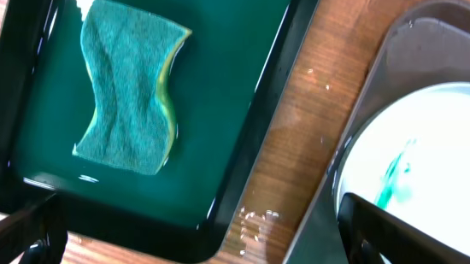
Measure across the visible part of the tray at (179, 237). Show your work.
True size ≈ 18.7 cm
Edges: (0, 37), (273, 114)
Apparent size = √((273 − 0)² + (114 − 37)²) = 284 px
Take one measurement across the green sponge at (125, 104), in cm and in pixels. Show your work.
True size ≈ 11.0 cm
Edges: (116, 166), (139, 9)
Apparent size = √((139 − 116)² + (166 − 9)²) = 159 px
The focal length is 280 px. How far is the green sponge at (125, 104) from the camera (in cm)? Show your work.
Distance = focal length × true size / apparent size = 280 × 11.0 / 159 = 19.4 cm
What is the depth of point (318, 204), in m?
0.249
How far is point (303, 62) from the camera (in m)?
0.231
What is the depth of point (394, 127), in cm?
23.7
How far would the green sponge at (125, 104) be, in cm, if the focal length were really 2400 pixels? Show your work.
Distance = focal length × true size / apparent size = 2400 × 11.0 / 159 = 166.0 cm
